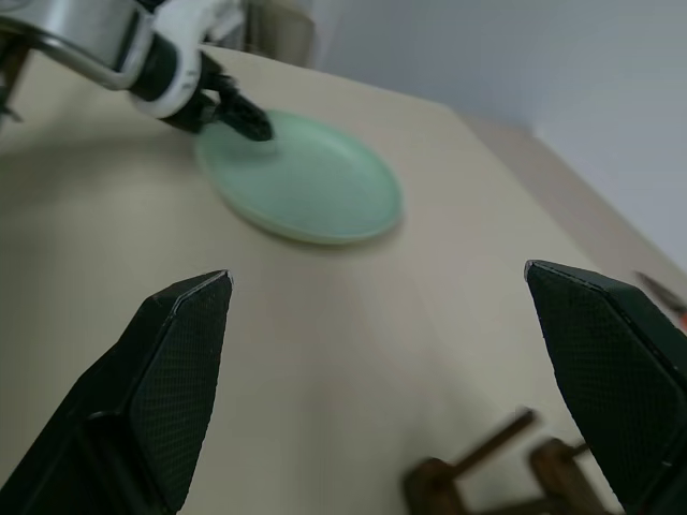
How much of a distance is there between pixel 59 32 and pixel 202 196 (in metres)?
0.14

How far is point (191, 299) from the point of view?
0.258 ft

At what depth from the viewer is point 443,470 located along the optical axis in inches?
8.63

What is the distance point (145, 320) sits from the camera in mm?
71

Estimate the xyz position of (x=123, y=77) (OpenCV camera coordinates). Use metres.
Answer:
(-0.135, -0.113, 0.264)

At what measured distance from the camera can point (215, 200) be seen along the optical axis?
0.34m

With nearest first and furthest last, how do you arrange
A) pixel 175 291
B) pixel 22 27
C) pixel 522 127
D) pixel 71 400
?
pixel 71 400
pixel 175 291
pixel 22 27
pixel 522 127

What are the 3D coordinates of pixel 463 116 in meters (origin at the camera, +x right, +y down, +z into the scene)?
(0.224, -0.252, 0.757)

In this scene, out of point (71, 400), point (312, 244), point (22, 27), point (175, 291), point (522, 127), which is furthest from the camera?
point (522, 127)

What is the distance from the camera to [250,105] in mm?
365

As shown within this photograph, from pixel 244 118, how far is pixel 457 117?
1.630 feet

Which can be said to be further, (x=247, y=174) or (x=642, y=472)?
(x=247, y=174)

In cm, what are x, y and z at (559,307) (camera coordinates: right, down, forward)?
(4.6, 1.1, 8.8)

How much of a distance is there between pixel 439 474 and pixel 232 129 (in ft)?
1.12

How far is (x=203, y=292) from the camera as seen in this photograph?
85 mm

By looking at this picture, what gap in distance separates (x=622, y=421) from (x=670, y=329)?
0.02m

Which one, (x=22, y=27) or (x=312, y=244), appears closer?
(x=22, y=27)

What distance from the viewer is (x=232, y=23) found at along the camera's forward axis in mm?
339

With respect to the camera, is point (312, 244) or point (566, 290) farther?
point (312, 244)

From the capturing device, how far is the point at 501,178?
608 mm

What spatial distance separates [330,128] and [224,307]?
0.41 metres

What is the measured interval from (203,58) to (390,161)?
0.829 feet

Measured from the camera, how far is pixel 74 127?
341 mm
